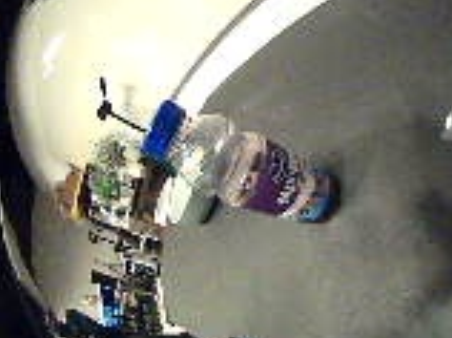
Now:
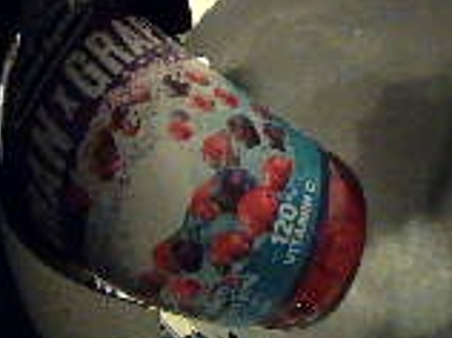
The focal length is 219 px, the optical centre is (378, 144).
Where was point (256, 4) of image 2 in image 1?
[234, 93]
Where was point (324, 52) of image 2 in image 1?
[273, 118]
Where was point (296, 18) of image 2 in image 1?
[258, 99]
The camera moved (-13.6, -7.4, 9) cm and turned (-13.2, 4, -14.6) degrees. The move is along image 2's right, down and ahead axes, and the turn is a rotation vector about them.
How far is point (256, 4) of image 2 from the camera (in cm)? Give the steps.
Match in image 1: (234, 93)
Lens distortion: too large to triangulate
Depth by eye ≈ 45.1 cm
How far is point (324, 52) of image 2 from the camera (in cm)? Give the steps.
Match in image 1: (273, 118)
Lens distortion: too large to triangulate
Depth by eye ≈ 28.5 cm
